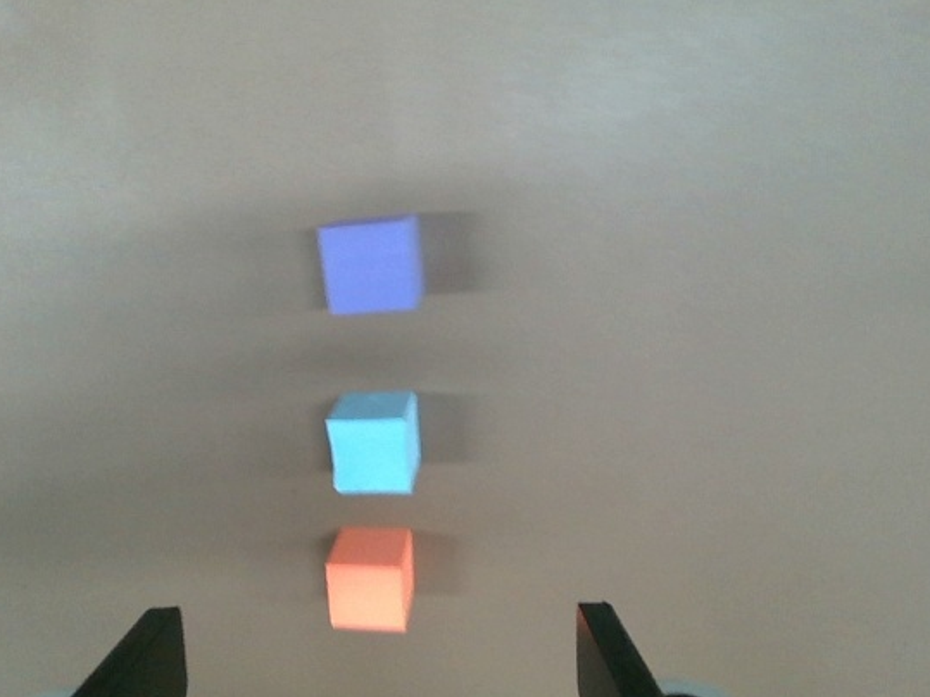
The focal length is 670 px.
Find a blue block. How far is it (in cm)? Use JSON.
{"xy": [373, 430], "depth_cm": 48.9}
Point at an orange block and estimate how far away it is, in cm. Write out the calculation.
Location: (370, 568)
Endpoints: (368, 631), (371, 529)
Size in the image = √((371 - 368)² + (631 - 529)²) = 102 px
Actual size ≈ 8.2 cm
Depth = focal length × actual size / size in the image = 670 × 8.2 / 102 = 53.9 cm
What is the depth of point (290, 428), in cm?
56.3
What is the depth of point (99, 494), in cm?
60.6
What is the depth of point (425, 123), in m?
0.471
